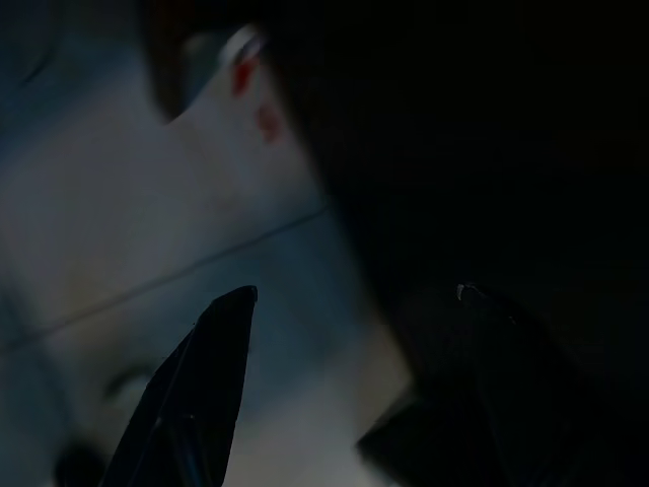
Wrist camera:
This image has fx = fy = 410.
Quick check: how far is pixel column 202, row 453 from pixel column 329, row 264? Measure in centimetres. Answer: ~73.5 centimetres
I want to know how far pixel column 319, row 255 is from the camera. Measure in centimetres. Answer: ~80.0 centimetres
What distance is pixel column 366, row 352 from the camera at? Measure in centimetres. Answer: ~80.4 centimetres
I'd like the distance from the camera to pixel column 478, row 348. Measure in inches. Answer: ~3.5 inches
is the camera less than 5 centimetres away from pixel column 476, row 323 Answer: no
